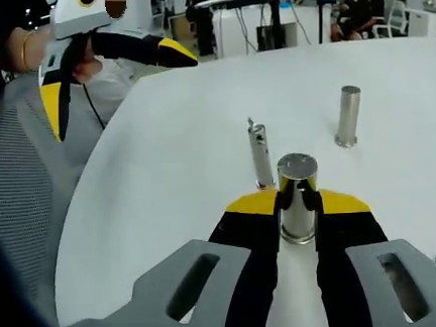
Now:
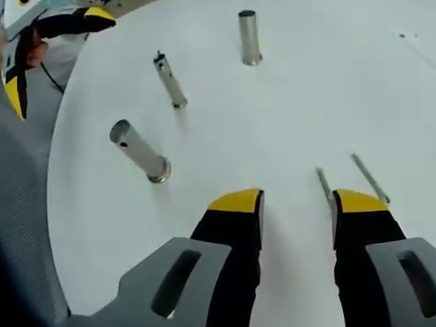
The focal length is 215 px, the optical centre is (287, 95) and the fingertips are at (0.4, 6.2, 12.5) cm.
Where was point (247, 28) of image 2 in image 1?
[349, 106]
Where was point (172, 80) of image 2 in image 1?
[266, 157]
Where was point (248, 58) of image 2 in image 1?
[343, 138]
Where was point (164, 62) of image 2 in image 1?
[262, 134]
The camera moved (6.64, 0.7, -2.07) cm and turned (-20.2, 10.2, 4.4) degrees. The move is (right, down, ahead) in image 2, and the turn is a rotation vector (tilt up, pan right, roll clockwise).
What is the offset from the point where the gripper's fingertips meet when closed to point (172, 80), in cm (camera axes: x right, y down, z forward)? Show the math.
In image 1: (266, 157)
Lens distortion: too large to triangulate
Depth ≈ 18.5 cm
Right of the camera ≈ -11.1 cm
Down from the camera ≈ -1.5 cm
From the fingertips = (right, down, depth) - fingertips = (-11.1, -1.5, 18.5) - (0.4, 6.2, 12.5) = (-11.5, -7.7, 6.0) cm
Would the fingertips close on that exact spot? no
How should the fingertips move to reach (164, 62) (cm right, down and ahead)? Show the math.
In image 1: (262, 134)
Lens distortion: too large to triangulate
Depth ≈ 16.8 cm
Right of the camera ≈ -11.1 cm
Down from the camera ≈ -3.0 cm
From the fingertips = (right, down, depth) - fingertips = (-11.1, -3.0, 16.8) - (0.4, 6.2, 12.5) = (-11.5, -9.2, 4.3) cm
Would the fingertips close on that exact spot? no
